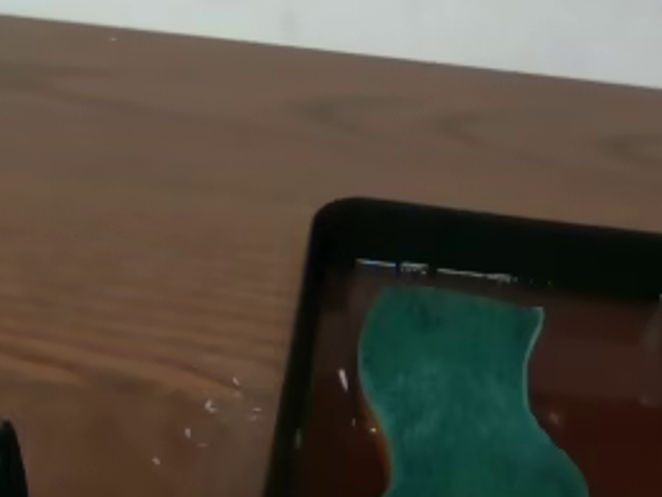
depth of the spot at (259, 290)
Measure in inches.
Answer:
15.0
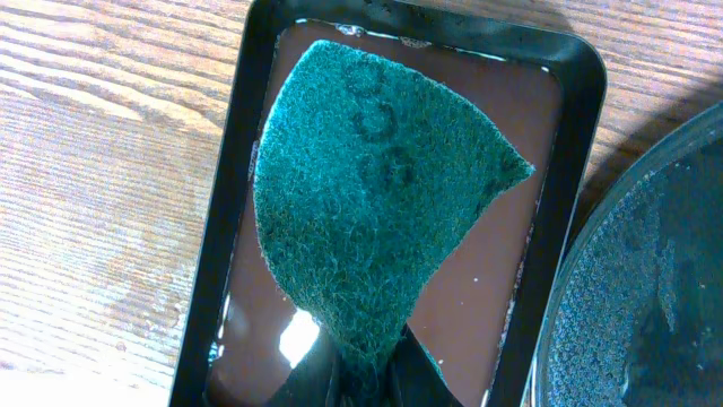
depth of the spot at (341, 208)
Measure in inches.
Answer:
2.9
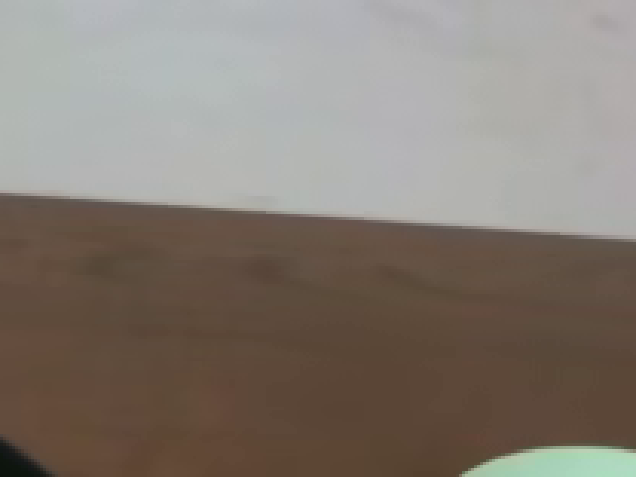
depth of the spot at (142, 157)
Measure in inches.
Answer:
24.3
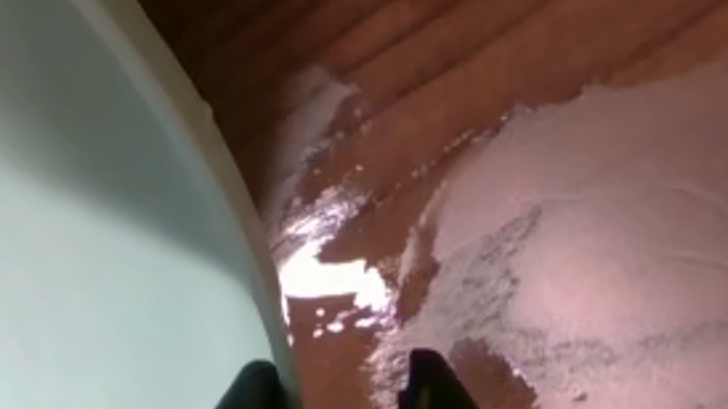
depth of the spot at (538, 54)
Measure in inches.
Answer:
5.5
